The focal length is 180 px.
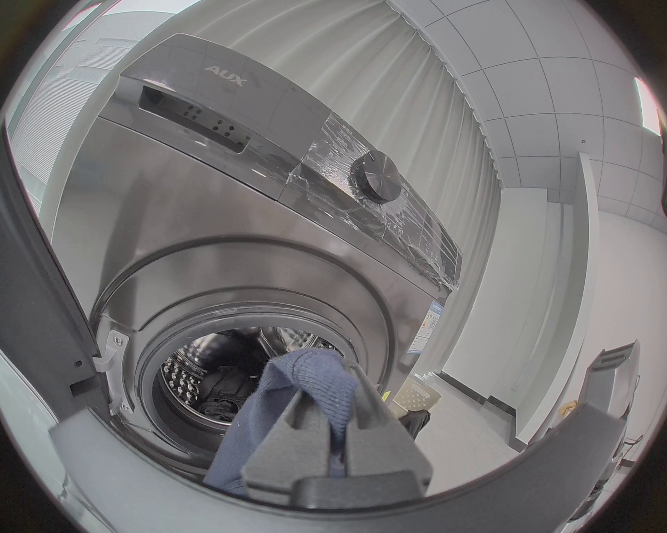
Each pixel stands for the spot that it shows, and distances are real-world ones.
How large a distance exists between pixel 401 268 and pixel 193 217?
0.24 m

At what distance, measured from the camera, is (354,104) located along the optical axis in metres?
0.66

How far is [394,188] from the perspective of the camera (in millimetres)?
187

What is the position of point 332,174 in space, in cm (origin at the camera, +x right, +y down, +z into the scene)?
(0.0, -8.6, 15.9)

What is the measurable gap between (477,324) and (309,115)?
8.148ft

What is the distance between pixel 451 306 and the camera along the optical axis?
154.9 centimetres

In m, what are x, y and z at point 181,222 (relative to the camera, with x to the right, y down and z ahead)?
(-0.122, -0.035, 0.117)

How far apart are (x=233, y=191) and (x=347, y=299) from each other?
6.61 inches

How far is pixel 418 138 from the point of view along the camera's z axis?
0.89 metres

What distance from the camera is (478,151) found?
51.98 inches

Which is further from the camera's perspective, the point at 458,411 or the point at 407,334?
the point at 458,411

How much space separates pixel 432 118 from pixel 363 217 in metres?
1.35

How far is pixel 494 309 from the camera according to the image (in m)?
1.62

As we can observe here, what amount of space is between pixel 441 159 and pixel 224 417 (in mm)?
1617

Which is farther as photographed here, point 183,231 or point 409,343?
point 409,343

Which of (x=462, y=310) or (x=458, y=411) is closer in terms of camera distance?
(x=458, y=411)

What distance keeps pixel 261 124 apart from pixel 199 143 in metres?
0.05

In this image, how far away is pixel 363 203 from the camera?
182 millimetres

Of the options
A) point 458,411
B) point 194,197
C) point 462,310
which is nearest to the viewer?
point 194,197

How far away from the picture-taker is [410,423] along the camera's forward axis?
450 millimetres

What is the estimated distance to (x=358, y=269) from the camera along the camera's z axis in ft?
0.68

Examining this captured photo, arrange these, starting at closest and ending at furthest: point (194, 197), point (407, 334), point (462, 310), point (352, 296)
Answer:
1. point (194, 197)
2. point (352, 296)
3. point (407, 334)
4. point (462, 310)

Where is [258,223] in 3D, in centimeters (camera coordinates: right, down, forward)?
(-6.4, -3.6, 14.7)
